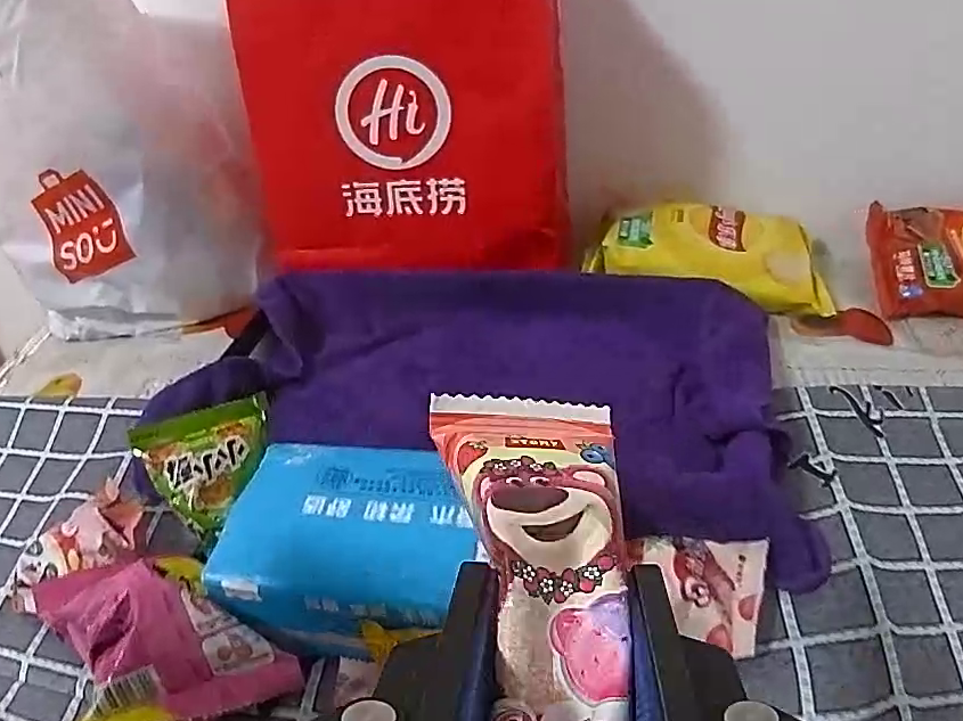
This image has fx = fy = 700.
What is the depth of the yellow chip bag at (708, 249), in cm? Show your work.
Actual span ~ 16.7 cm
Edge pixels: (609, 227), (819, 274)
Apparent span = sqrt((819 - 609)**2 + (274 - 227)**2) = 215 px
Depth = focal length * actual span / apparent span = 700 * 16.7 / 215 = 54.4 cm
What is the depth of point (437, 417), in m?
0.14
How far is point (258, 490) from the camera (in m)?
0.29
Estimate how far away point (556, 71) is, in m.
0.43
